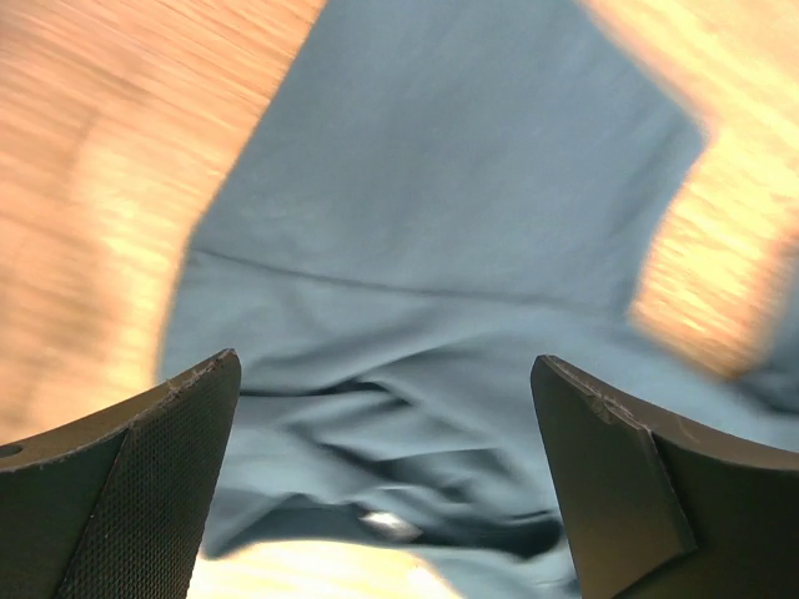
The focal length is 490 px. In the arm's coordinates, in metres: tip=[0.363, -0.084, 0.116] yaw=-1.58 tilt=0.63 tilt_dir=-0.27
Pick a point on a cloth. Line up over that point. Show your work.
Cloth: pixel (447, 192)
Where the gripper would land: (352, 283)
Offset right in the picture ≈ 0.048 m
Offset up in the picture ≈ 0.044 m
Picture right, in the arm's axes = (cos(yaw), sin(yaw)) = (cos(-1.58), sin(-1.58)) = (-0.009, -1.000)
Picture up, in the arm's axes = (-sin(yaw), cos(yaw)) = (1.000, -0.009)
Move = offset right × picture right + offset up × picture up = 0.048 × (-0.009, -1.000) + 0.044 × (1.000, -0.009) = (0.044, -0.048) m
Goal = tip + move = (0.363, -0.084) + (0.044, -0.048) = (0.407, -0.132) m
Length of the move = √(0.044² + (-0.048)²) = 0.065 m
Already lined up (within 0.02 m)? 0.065 ≥ 0.02, so no
